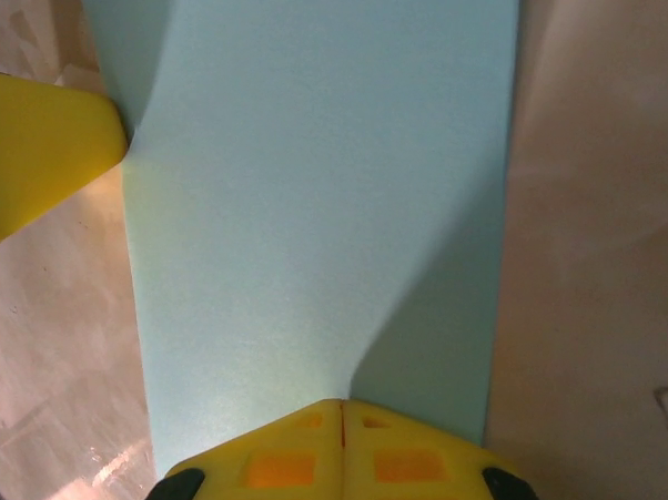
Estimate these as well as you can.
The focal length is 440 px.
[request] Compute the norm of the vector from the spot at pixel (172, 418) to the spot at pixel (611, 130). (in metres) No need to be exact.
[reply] 0.14 metres
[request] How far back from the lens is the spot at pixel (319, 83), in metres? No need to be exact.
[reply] 0.08 metres
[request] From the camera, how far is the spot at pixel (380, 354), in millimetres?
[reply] 83 millimetres
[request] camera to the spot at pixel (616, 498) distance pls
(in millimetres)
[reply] 65 millimetres
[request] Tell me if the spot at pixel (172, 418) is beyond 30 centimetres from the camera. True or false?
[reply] false
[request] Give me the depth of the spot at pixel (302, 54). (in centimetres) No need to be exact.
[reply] 8 centimetres
